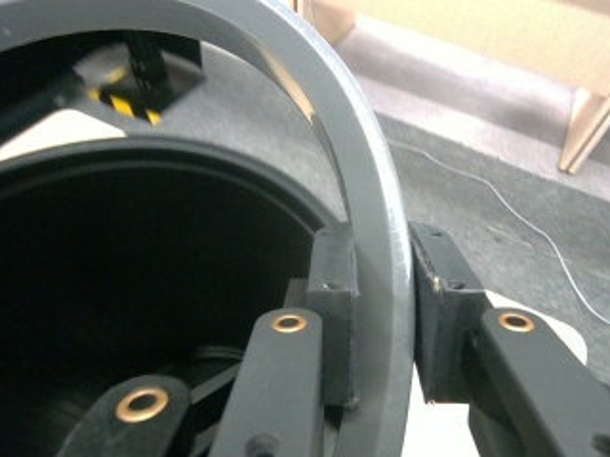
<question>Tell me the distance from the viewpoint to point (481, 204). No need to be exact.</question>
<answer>Looking through the camera, point (481, 204) is about 140 centimetres away.</answer>
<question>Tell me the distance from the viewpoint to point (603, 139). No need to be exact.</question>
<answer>Looking through the camera, point (603, 139) is about 163 centimetres away.</answer>
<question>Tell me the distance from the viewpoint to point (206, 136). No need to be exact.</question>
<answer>Looking through the camera, point (206, 136) is about 158 centimetres away.</answer>
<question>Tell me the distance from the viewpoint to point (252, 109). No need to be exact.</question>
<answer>Looking through the camera, point (252, 109) is about 168 centimetres away.</answer>
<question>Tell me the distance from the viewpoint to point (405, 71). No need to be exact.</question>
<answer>Looking through the camera, point (405, 71) is about 188 centimetres away.</answer>
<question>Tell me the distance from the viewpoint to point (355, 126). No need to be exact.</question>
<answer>Looking through the camera, point (355, 126) is about 11 centimetres away.</answer>
